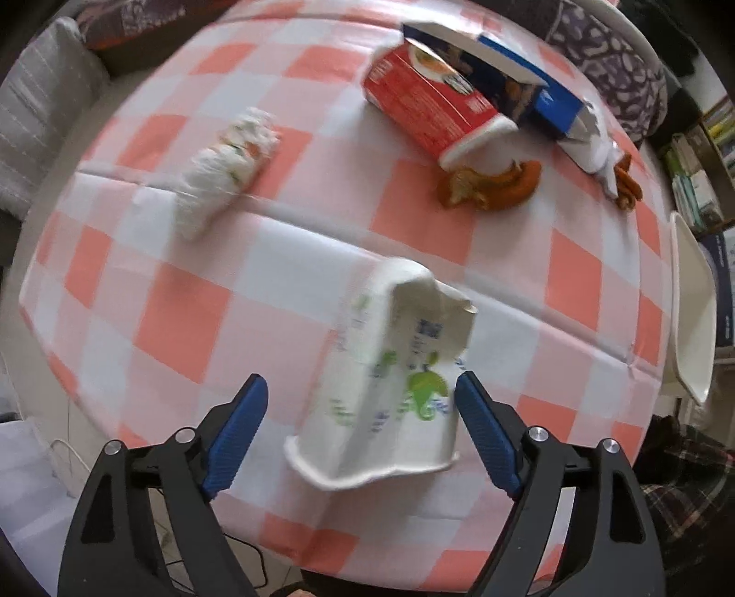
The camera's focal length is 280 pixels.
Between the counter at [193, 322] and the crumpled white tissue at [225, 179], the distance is 3.1in.
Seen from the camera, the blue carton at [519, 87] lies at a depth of 4.5in.
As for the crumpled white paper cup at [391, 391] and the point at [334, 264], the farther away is the point at [334, 264].
